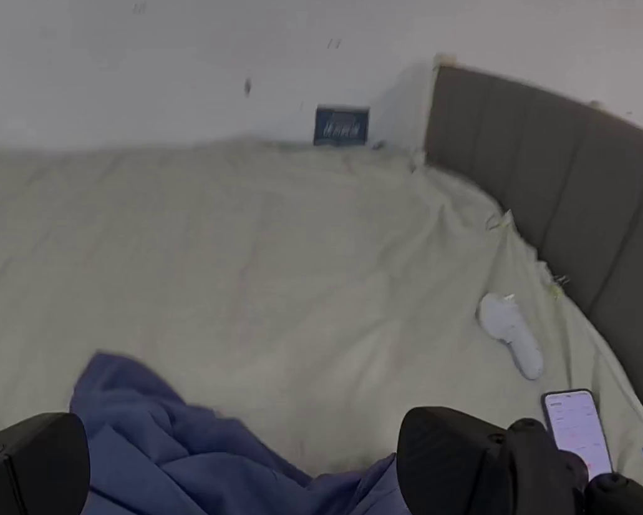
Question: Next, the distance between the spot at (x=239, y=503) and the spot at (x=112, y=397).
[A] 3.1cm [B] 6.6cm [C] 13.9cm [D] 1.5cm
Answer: [C]

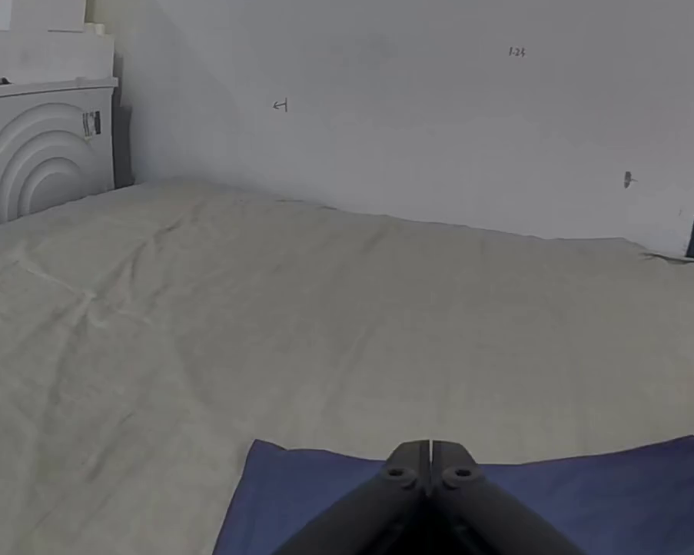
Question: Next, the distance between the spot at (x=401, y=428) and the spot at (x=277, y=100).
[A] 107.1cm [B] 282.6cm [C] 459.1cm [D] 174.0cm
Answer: [A]

